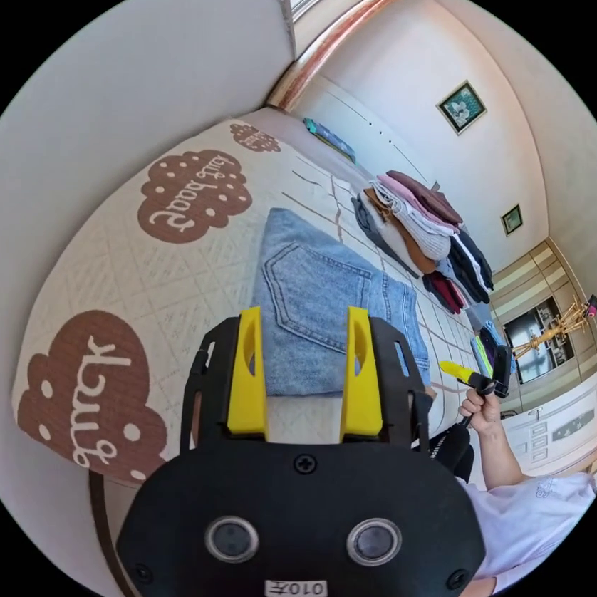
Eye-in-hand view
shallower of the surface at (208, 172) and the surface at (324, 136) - the surface at (208, 172)
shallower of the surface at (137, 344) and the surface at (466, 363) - the surface at (137, 344)
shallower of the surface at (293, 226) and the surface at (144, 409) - the surface at (144, 409)
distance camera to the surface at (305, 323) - 25.9 centimetres
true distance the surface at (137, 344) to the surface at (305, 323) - 20.2 centimetres
